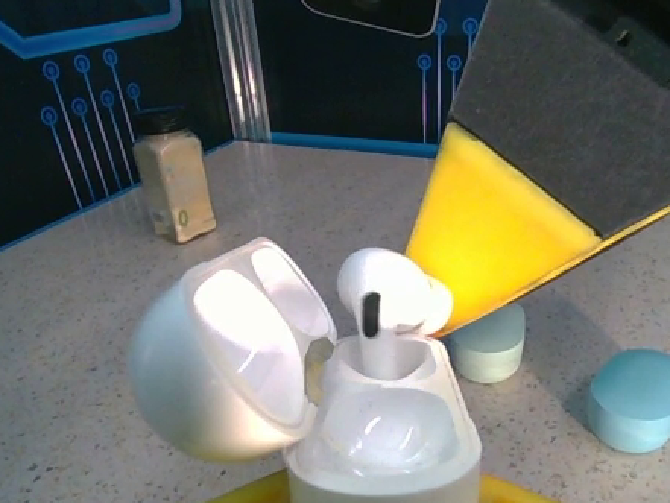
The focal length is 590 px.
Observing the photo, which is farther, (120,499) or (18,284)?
(18,284)

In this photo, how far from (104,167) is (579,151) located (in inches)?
25.23

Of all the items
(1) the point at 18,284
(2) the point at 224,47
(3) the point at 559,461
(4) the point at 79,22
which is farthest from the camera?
(2) the point at 224,47

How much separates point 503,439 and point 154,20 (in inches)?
24.51

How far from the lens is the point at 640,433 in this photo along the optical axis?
0.249 m

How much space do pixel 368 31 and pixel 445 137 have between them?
0.659 m

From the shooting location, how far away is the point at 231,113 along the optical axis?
0.830m

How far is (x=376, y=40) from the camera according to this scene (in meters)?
0.722

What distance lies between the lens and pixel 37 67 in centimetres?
59.1

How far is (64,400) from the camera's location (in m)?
0.337

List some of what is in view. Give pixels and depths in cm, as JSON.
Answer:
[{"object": "open charging case", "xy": [382, 462], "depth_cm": 5.9}]

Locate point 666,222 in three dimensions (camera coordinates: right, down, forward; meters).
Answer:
(0.272, -0.024, 0.467)

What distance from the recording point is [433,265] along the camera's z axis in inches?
4.53

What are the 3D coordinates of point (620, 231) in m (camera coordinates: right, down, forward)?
(0.050, -0.004, 0.101)

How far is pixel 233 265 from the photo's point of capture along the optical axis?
78mm

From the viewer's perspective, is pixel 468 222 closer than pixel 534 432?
Yes

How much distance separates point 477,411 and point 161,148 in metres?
0.319

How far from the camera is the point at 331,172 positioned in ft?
2.139
